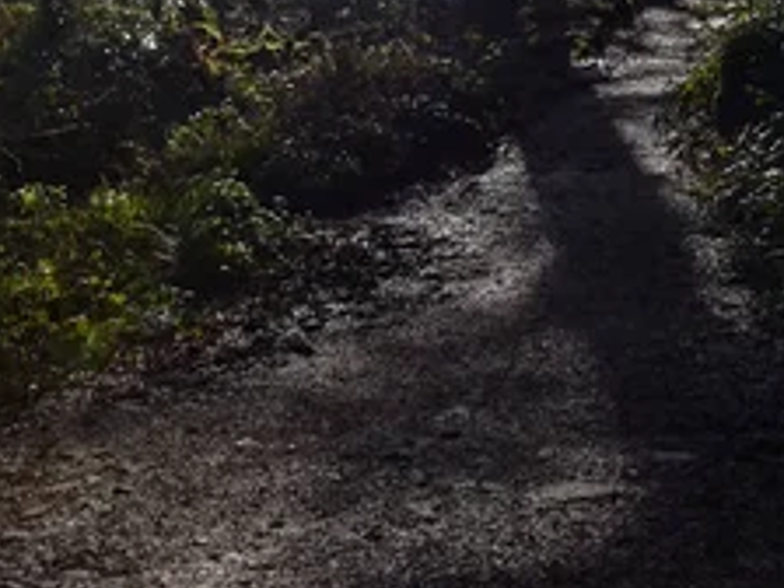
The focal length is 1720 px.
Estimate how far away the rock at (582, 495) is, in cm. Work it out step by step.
Endpoints: (532, 497), (620, 492)
Physical size ≈ 28.0 cm
Size in pixels = √((620 - 532)² + (497 - 492)²) = 88 px
Distance = focal length × physical size / size in pixels = 1720 × 28.0 / 88 = 547.3 cm
